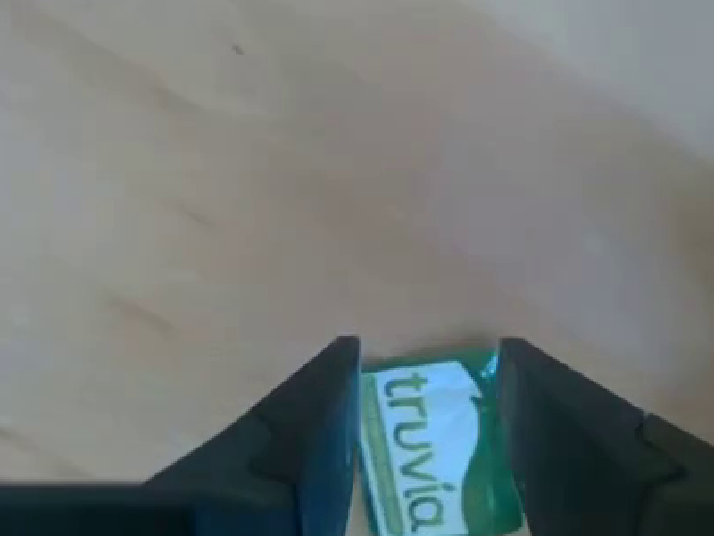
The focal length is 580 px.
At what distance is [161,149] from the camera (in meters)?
0.122

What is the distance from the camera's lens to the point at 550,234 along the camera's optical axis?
120 mm

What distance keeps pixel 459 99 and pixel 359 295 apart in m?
0.046

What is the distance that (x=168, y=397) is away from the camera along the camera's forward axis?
0.139 m

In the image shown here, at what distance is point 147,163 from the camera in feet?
0.405

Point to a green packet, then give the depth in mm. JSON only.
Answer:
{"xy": [425, 451], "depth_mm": 136}

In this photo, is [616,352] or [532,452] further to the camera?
[616,352]

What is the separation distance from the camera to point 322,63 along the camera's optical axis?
11.5 centimetres

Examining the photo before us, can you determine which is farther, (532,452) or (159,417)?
(159,417)

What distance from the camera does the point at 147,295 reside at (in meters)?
0.132

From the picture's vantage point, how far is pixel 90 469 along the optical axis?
0.147m

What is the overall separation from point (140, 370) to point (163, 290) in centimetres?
2.1

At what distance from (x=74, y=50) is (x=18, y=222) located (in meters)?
0.040

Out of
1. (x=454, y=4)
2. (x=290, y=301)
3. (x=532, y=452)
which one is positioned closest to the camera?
(x=532, y=452)

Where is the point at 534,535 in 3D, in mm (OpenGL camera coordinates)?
(28, -42, -90)

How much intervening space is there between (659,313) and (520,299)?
3.1 cm

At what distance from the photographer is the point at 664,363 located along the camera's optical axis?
0.126 metres

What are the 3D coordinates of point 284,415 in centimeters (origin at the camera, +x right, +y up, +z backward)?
(-0.8, -1.7, -6.9)
